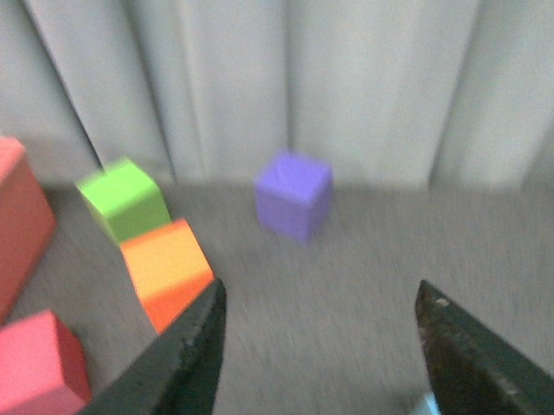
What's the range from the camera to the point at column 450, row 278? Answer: 40 centimetres.
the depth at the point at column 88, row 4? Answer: 35 centimetres.
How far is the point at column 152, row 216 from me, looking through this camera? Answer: 41 centimetres.
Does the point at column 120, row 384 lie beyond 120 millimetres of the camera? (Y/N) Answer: N.
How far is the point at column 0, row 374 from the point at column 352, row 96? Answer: 37 centimetres.
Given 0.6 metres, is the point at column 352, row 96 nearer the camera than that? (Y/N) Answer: Y.
